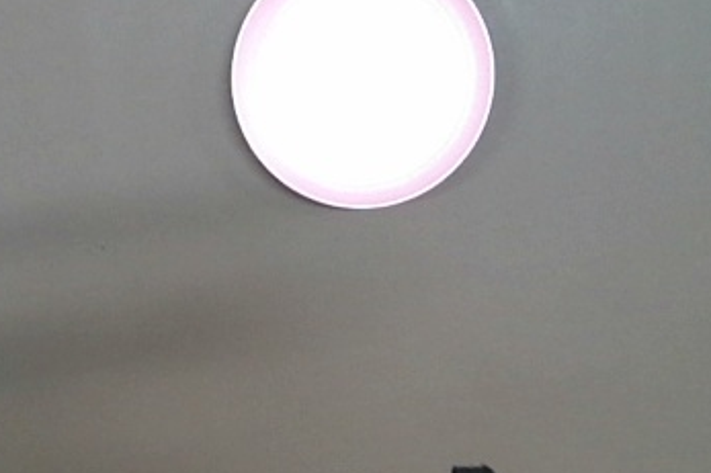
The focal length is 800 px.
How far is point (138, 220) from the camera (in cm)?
63.9
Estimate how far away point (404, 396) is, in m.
0.654
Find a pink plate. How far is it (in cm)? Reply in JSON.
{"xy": [363, 56], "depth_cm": 60.9}
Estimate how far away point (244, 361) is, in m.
0.653
